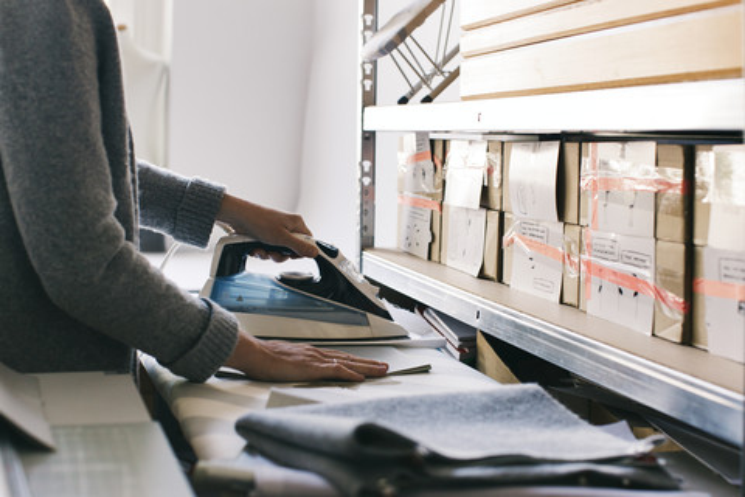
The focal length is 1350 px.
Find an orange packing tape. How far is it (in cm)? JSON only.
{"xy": [634, 184], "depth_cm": 193.4}
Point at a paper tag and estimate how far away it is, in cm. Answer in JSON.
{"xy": [623, 281], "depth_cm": 197.3}
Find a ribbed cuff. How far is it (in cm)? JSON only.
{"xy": [208, 347], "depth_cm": 187.1}
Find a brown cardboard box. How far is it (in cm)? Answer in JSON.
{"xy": [638, 283], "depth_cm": 193.6}
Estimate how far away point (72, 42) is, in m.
1.755
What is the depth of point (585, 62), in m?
1.902
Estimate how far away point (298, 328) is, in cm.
226.0
